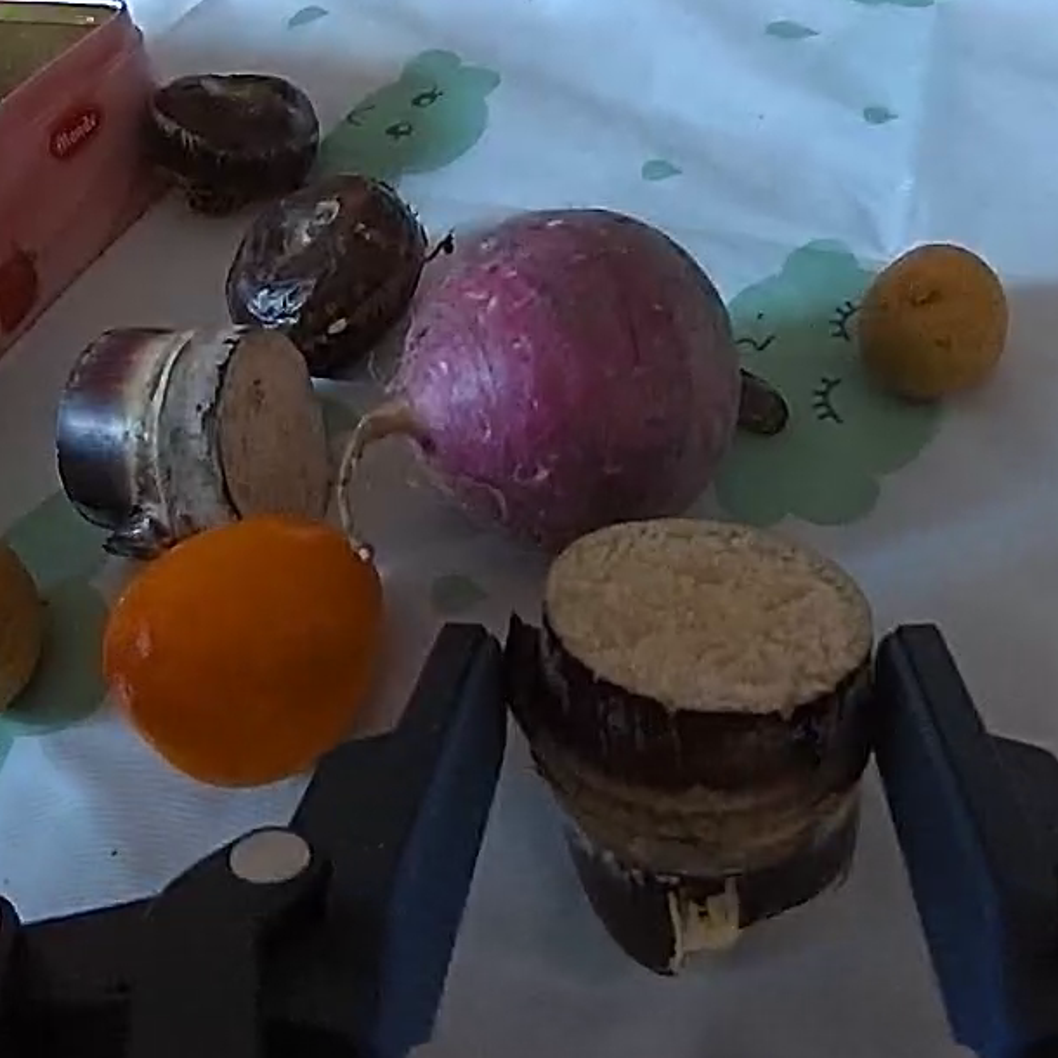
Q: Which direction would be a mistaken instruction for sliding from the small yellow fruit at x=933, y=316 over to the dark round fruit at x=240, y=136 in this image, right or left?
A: right
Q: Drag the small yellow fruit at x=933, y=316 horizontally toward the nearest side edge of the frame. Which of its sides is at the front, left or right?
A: right
